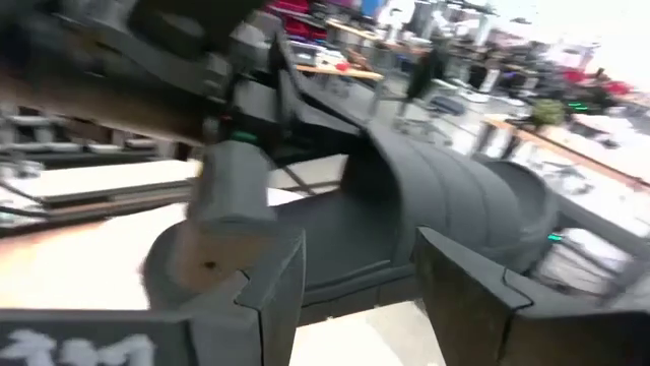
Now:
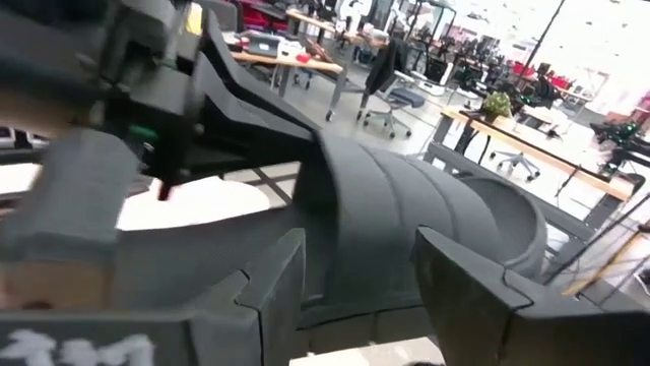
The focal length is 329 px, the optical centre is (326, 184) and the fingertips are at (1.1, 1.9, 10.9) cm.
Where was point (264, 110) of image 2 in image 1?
[325, 112]
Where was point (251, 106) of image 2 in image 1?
[316, 110]
